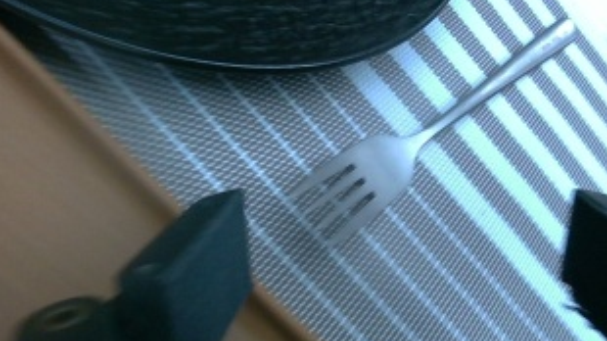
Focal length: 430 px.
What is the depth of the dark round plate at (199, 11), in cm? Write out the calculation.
Actual size ≈ 12.3 cm
Edge pixels: (14, 11), (437, 11)
Size in the image = 437 - 14 = 423 px
Distance from the camera = focal length × actual size / size in the image = 430 × 12.3 / 423 = 12.5 cm
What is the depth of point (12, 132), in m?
0.10
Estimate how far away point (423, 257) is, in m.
0.15
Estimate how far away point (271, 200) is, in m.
0.13
